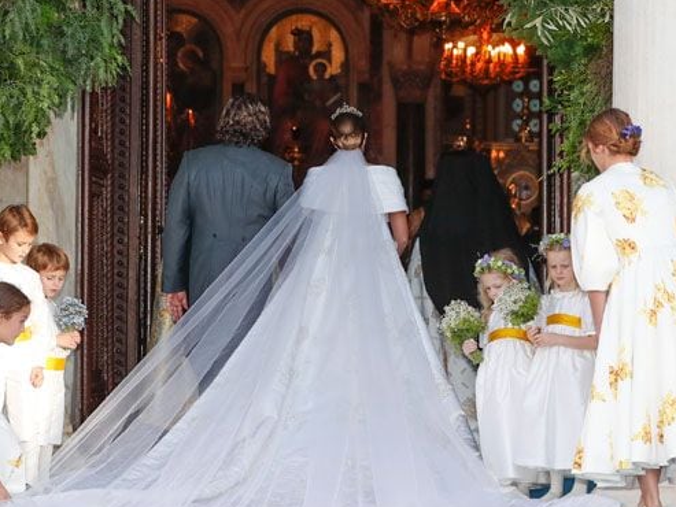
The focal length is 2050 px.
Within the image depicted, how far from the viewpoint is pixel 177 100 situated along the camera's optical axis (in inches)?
861

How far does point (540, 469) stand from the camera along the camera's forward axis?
32.2 feet

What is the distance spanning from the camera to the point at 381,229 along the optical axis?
1004 centimetres

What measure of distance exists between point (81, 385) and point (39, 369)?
2.27 metres

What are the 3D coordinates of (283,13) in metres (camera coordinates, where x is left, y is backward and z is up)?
(0.60, -22.33, 2.63)

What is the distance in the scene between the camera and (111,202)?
12.5m

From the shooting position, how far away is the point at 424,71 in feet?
71.6

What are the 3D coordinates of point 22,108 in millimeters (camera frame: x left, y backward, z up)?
(1692, -10929, 776)

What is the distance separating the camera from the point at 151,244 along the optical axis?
12741 mm

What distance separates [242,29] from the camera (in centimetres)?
2220

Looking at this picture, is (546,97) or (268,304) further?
(546,97)

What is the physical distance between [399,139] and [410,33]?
44.4 inches

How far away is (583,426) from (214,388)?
1.79 meters

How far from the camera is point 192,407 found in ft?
30.5

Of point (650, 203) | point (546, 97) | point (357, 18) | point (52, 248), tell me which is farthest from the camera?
point (357, 18)

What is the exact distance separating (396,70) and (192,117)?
2249 mm

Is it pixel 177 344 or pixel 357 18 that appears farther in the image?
pixel 357 18

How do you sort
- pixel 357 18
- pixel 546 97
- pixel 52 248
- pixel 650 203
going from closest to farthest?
pixel 650 203
pixel 52 248
pixel 546 97
pixel 357 18

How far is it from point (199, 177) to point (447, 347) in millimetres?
2359

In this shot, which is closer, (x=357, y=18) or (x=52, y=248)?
(x=52, y=248)

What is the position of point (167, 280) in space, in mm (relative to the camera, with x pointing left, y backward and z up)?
(884, -10627, -139)

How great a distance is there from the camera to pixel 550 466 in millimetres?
9679

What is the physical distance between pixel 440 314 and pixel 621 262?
168 inches
